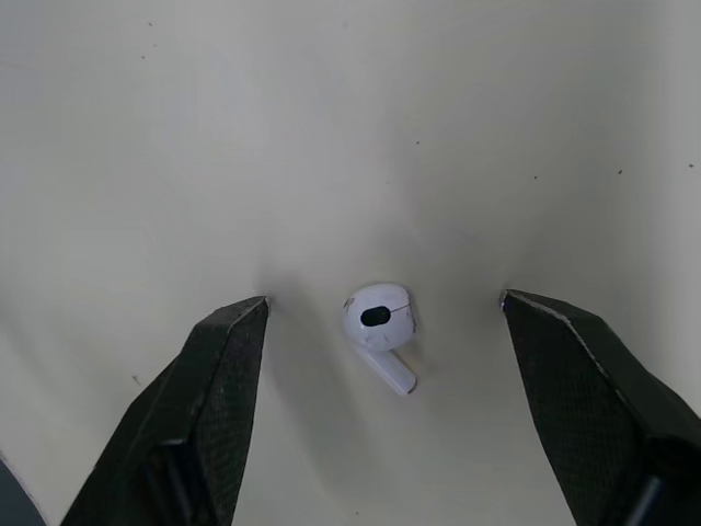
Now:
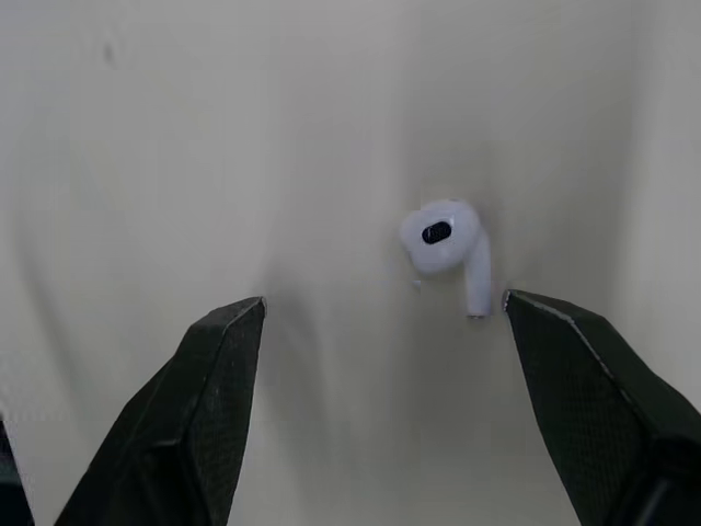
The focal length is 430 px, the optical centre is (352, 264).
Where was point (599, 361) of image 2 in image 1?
on the gripper
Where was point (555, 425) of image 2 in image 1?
on the gripper
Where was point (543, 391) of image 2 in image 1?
on the gripper
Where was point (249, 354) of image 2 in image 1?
on the gripper
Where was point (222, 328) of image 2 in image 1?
on the gripper
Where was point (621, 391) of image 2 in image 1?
on the gripper
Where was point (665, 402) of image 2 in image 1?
on the gripper
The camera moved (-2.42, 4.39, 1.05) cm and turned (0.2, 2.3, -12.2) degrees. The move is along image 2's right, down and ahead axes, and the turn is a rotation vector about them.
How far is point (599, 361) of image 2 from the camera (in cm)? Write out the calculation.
In image 1: it moves with the camera, so can't triangulate
Depth ≈ 6.6 cm
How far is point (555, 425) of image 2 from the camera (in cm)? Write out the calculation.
In image 1: it moves with the camera, so can't triangulate
Depth ≈ 7.7 cm
